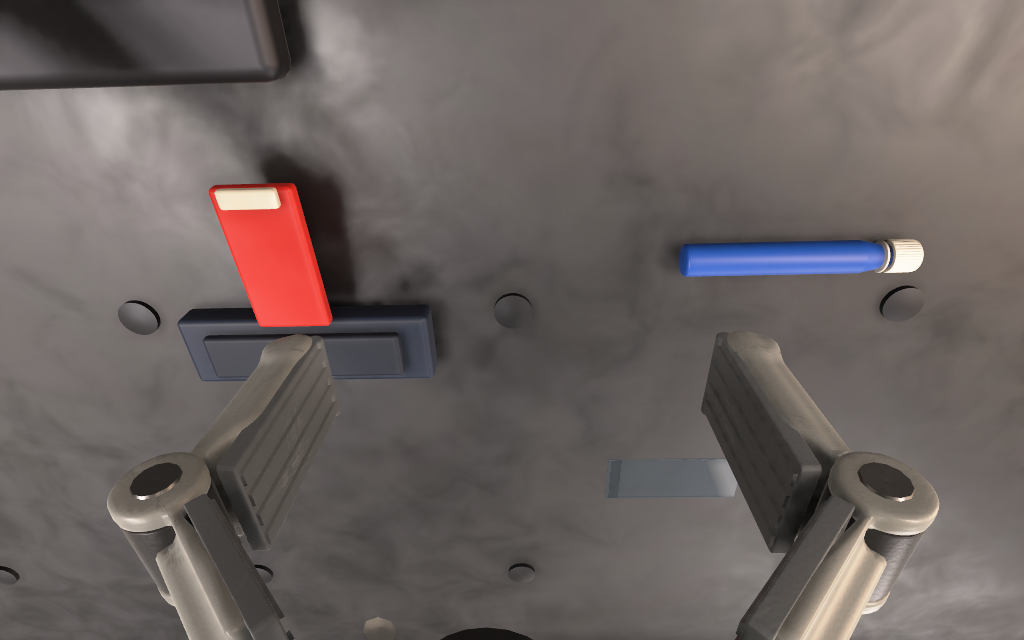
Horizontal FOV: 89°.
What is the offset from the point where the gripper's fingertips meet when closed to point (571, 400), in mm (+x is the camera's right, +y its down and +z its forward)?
(47, 53, 296)

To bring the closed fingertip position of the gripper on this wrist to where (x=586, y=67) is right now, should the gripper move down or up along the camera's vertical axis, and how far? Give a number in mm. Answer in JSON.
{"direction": "up", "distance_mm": 159}

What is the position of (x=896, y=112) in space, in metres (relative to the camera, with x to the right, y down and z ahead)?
(0.229, -0.124, 0.312)

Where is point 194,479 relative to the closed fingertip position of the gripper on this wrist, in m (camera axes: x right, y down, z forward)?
(-0.056, 0.014, -0.046)

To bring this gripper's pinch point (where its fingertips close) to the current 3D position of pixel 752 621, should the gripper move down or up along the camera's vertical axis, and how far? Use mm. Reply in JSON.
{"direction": "down", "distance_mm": 26}

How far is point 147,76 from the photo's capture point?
0.923ft

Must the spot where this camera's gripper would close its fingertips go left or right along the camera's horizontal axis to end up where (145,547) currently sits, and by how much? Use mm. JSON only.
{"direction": "left", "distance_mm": 63}

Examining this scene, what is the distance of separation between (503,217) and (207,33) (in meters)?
0.188

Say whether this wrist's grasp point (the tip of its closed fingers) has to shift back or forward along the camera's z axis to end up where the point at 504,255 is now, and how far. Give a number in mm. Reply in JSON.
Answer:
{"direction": "forward", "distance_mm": 229}

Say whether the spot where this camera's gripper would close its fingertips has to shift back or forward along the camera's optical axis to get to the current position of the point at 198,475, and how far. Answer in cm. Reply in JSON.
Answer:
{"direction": "back", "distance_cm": 4.5}

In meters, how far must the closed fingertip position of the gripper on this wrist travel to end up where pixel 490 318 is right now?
0.257

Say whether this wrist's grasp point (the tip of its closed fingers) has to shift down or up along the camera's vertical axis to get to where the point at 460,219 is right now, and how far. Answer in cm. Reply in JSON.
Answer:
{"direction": "up", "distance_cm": 8.0}

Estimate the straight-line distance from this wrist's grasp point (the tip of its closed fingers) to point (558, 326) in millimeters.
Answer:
261

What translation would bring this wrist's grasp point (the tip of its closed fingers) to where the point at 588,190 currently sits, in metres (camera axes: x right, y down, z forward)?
(0.048, -0.097, 0.204)

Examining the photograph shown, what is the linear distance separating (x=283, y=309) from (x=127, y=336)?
15.4 cm

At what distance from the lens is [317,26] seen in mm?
293

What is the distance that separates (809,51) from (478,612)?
1.984 feet

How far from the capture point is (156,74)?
0.920 ft

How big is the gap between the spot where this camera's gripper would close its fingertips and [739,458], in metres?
0.055

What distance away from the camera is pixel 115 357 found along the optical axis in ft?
1.362
